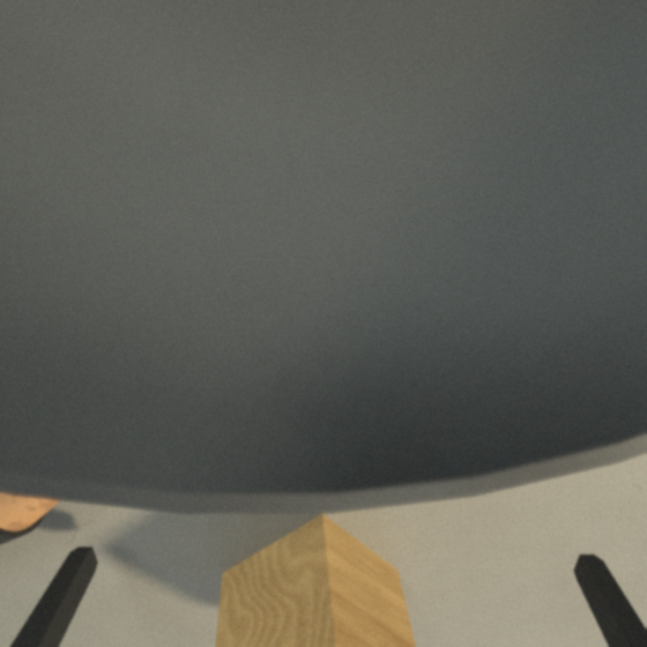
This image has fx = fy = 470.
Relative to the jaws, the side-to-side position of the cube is 0.004 m left.
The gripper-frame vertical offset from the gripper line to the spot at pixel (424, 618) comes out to 0.051 m down.
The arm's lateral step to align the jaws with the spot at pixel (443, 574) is 0.030 m right.
